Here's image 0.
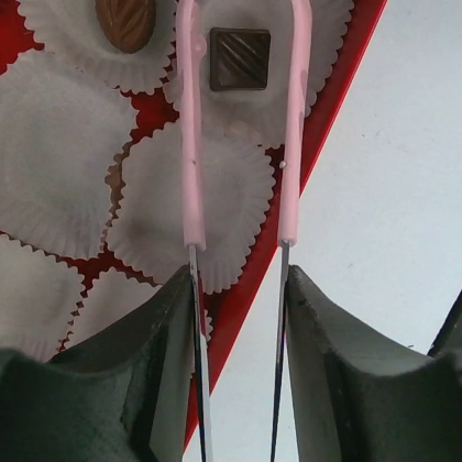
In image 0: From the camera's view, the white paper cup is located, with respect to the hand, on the left.
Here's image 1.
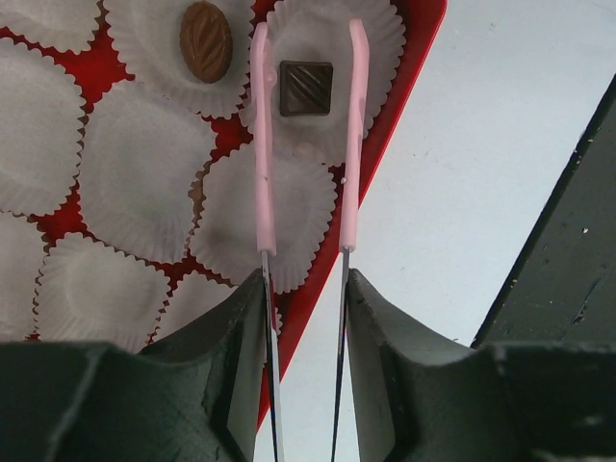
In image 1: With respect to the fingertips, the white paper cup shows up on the left side of the frame.
